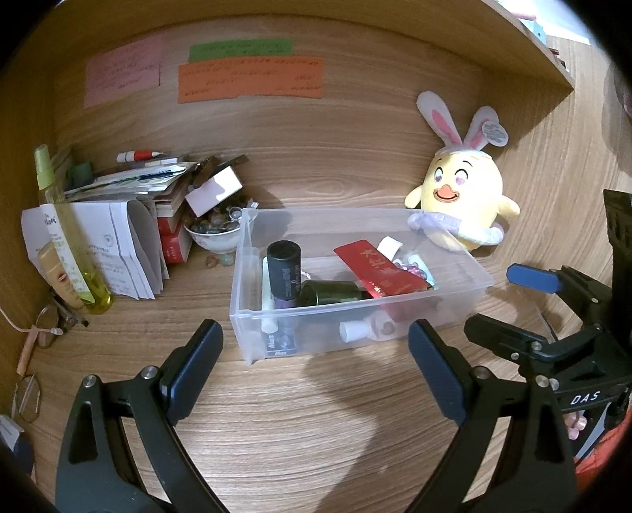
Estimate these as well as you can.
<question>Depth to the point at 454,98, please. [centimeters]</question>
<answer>32.8 centimeters.</answer>
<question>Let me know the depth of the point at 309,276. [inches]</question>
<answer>12.2 inches.</answer>
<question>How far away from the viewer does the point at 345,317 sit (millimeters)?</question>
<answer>186 millimeters.</answer>
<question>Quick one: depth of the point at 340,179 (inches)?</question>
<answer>15.5 inches.</answer>
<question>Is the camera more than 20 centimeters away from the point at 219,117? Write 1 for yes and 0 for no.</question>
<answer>1</answer>
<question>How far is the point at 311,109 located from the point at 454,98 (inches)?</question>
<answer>10.9 inches.</answer>
